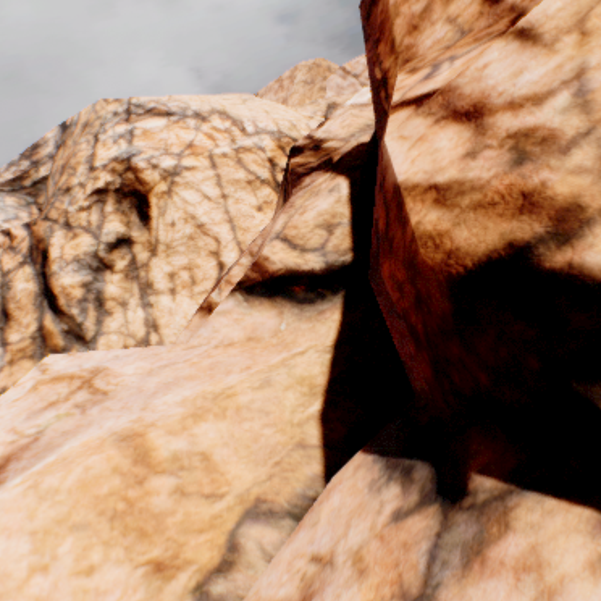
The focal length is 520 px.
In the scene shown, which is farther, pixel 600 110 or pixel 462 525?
pixel 462 525

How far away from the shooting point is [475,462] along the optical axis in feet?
9.47

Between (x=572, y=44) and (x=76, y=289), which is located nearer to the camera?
(x=572, y=44)

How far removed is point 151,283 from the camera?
17211 millimetres

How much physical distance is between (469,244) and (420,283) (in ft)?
1.42

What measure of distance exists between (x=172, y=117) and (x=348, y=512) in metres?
18.3

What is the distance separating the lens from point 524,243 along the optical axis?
7.91ft

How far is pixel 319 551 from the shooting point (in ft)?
10.9

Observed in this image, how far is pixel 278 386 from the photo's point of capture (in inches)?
221

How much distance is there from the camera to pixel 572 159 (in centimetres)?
232

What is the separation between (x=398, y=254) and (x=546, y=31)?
5.25 feet

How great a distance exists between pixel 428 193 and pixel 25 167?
2364 cm

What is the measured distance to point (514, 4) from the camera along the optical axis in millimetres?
4086

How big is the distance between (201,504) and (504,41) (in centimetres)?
443

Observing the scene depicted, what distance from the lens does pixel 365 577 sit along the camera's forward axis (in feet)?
9.34

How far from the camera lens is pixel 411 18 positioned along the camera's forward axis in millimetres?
5375

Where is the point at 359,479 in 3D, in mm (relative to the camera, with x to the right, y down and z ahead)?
(400, 1135, 3555)

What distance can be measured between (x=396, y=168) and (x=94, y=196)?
16552mm

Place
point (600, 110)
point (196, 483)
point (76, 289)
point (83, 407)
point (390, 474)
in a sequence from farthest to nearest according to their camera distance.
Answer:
point (76, 289) > point (83, 407) > point (196, 483) > point (390, 474) > point (600, 110)

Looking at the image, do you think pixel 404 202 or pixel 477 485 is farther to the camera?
pixel 404 202

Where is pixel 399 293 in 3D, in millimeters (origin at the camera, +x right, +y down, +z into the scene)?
(661, -65, 3383)

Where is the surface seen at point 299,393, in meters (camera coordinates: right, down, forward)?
(0.01, 0.92, 5.56)

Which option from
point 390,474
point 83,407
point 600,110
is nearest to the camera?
point 600,110
